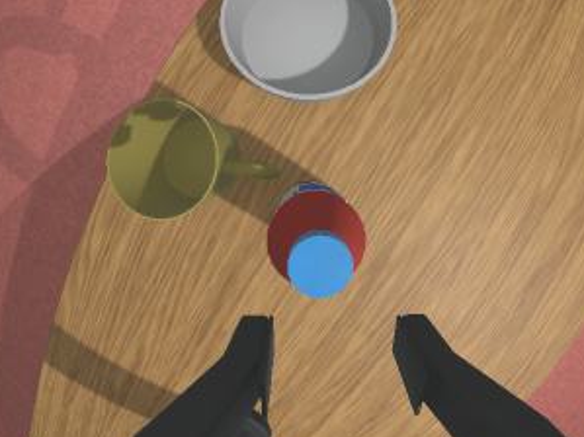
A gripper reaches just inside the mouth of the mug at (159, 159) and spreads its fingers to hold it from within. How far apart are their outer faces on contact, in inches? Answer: 3.0 inches
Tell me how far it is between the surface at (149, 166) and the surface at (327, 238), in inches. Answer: 7.7 inches
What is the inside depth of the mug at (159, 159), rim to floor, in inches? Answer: 3.8 inches
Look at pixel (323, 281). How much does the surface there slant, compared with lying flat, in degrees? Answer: 0 degrees
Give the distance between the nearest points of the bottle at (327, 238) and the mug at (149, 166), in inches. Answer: 0.6 inches
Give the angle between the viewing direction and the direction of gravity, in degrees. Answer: 10 degrees
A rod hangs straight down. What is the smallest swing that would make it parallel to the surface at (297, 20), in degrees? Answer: 90 degrees
